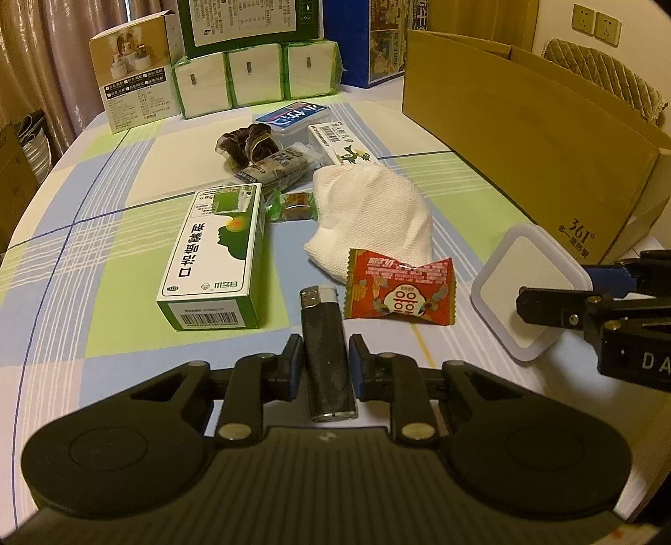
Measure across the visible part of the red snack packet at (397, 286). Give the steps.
True size ≈ 6.7 cm
Edge pixels: (347, 283), (455, 291)
Size in the image = √((455 - 347)² + (291 - 283)²) = 108 px
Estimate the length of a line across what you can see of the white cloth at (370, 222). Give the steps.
True size ≈ 7.7 cm
Edge pixels: (319, 224), (431, 221)
Size in the image = √((431 - 319)² + (224 - 221)²) = 112 px
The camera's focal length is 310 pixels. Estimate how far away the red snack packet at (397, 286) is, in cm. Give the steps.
Distance from the camera = focal length × true size / size in the image = 310 × 6.7 / 108 = 19.2 cm
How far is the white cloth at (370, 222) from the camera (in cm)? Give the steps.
Distance from the camera = focal length × true size / size in the image = 310 × 7.7 / 112 = 21.3 cm
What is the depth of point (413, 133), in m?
0.365
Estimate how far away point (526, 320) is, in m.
0.144
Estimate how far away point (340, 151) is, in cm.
27.8
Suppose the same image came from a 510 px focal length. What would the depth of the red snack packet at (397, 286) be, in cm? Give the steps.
Distance from the camera = focal length × true size / size in the image = 510 × 6.7 / 108 = 31.6 cm
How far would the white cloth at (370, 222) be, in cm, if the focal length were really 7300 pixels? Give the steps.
Distance from the camera = focal length × true size / size in the image = 7300 × 7.7 / 112 = 501.9 cm
